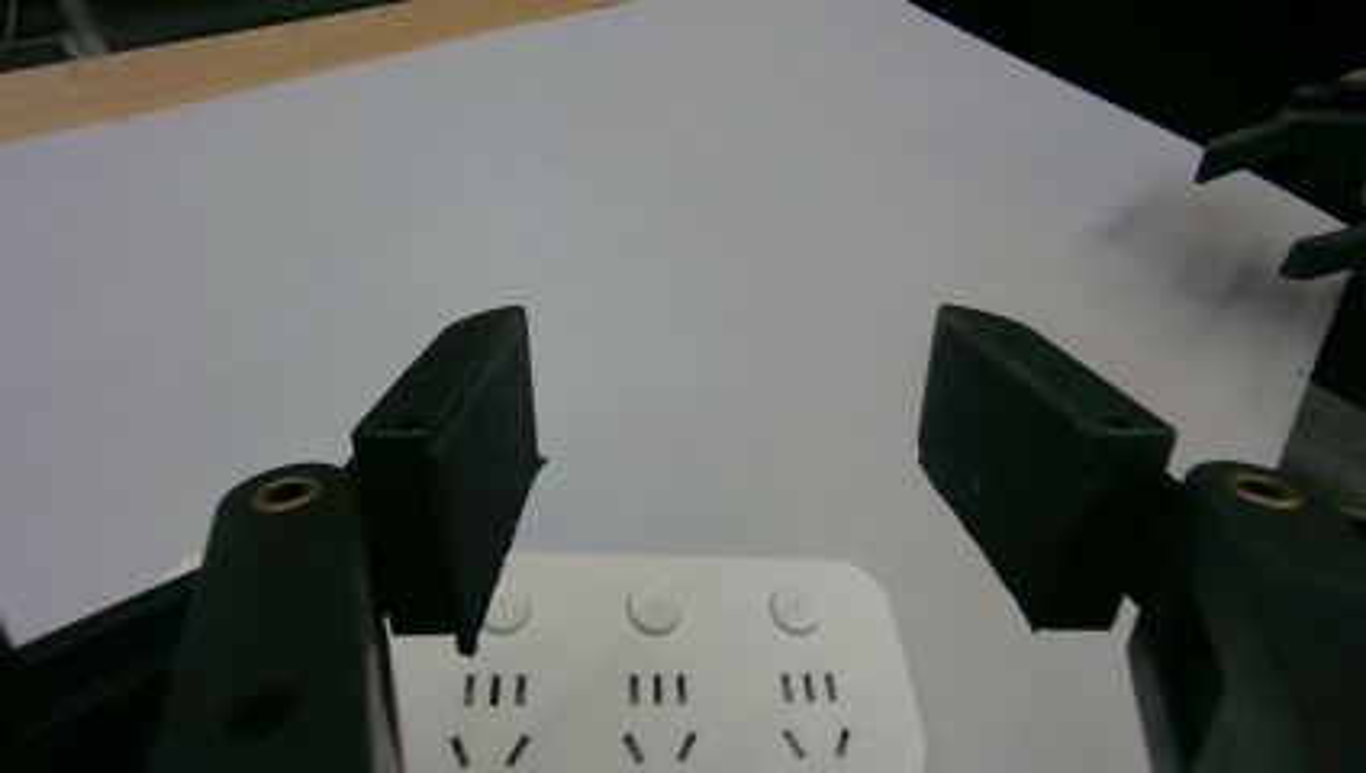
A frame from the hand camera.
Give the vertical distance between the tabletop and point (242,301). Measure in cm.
0.0
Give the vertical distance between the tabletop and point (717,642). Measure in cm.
3.0
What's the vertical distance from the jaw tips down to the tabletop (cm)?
14.5
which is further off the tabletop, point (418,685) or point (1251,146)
point (1251,146)
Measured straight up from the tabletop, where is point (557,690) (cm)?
3.1
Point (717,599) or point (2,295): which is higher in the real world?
point (717,599)
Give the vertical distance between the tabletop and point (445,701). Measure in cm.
3.1
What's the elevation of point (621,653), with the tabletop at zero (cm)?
3.1
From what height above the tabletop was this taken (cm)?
22.1
